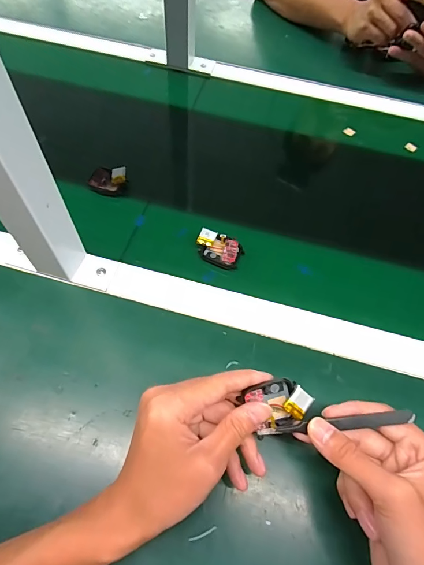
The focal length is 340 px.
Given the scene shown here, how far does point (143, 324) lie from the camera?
0.355 metres

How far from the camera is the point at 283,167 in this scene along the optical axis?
113.2 centimetres

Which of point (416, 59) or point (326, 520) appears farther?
point (416, 59)

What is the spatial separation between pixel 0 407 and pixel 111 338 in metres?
0.110

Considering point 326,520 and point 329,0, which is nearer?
point 326,520

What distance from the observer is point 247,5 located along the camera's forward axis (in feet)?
2.424

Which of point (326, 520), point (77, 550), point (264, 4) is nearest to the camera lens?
point (77, 550)

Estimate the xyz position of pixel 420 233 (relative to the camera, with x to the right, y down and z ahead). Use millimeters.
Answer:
(772, -183, 1271)

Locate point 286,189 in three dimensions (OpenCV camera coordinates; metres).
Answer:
(0.254, -0.315, 1.167)

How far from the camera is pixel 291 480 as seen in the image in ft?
0.964

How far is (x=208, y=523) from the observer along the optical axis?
0.275 m

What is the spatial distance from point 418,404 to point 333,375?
0.084 metres

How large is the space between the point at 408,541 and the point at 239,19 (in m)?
0.851

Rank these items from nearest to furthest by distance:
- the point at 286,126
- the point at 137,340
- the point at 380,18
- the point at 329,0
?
the point at 137,340 → the point at 380,18 → the point at 329,0 → the point at 286,126

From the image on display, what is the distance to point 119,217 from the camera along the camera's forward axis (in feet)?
1.490

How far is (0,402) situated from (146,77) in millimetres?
555

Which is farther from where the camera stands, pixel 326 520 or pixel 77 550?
pixel 326 520

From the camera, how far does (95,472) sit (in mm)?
287

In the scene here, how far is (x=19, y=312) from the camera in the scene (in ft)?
1.144

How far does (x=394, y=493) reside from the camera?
21.4cm

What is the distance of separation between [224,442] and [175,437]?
0.036 meters

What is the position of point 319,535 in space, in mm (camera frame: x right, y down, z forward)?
(86, 201, 273)

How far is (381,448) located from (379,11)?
2.124ft
